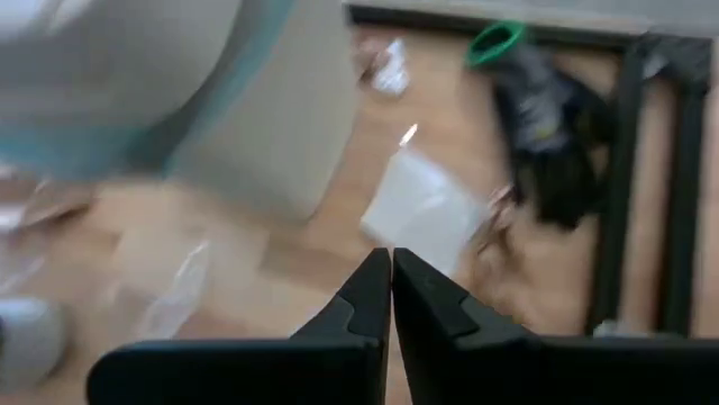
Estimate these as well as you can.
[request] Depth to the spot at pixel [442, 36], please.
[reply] 42.5 cm
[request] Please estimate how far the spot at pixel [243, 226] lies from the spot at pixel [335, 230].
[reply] 10.6 cm
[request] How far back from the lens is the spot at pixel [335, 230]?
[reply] 39.1 cm
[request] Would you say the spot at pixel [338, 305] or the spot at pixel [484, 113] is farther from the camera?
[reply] the spot at pixel [484, 113]
